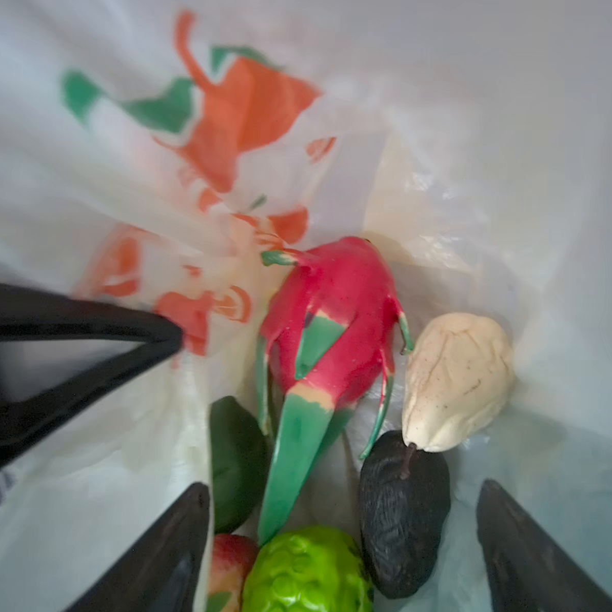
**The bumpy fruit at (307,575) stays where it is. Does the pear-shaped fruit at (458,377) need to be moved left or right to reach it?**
left

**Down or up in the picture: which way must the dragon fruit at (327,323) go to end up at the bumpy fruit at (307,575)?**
down

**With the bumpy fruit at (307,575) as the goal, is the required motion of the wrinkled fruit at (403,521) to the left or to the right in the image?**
left

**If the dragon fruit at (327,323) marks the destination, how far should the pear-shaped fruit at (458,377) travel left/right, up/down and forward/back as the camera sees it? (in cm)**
left 8 centimetres; up 3 centimetres; back 0 centimetres

